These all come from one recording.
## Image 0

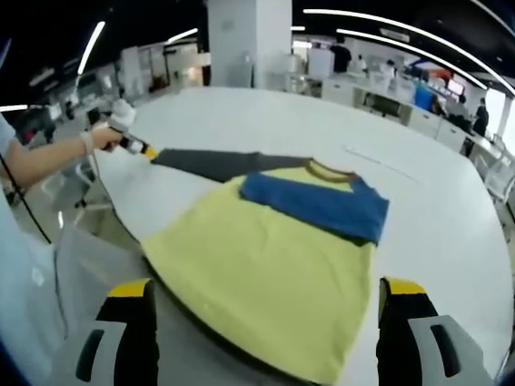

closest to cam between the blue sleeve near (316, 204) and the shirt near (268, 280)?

the shirt

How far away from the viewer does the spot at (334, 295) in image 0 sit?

~23.0 centimetres

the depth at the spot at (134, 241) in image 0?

~31.0 centimetres

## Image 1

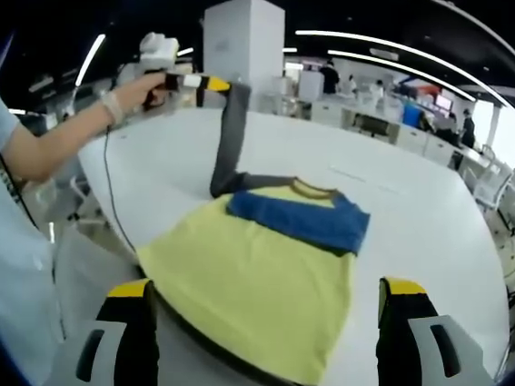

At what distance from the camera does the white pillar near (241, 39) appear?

~224.2 centimetres

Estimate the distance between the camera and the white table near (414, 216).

~39.7 centimetres

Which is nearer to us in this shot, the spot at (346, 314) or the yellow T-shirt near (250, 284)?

the spot at (346, 314)

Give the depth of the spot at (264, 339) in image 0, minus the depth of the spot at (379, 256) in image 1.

-11.6 centimetres

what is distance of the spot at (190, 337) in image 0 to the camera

~19.1 centimetres

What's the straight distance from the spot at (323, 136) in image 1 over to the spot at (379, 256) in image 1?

~72.9 centimetres

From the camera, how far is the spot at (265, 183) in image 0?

~42.3 centimetres

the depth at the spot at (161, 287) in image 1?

~26.0 centimetres

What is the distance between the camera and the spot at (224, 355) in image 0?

~17.6 centimetres

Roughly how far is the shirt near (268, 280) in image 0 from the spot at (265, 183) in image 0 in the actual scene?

~22.0 centimetres

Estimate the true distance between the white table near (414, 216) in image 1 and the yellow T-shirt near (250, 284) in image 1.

~46.4 centimetres

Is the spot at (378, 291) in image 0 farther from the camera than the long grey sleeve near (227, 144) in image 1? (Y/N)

N

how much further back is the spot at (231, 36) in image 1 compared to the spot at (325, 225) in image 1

~190.8 centimetres

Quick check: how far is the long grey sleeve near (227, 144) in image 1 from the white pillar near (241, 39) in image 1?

~288.1 centimetres

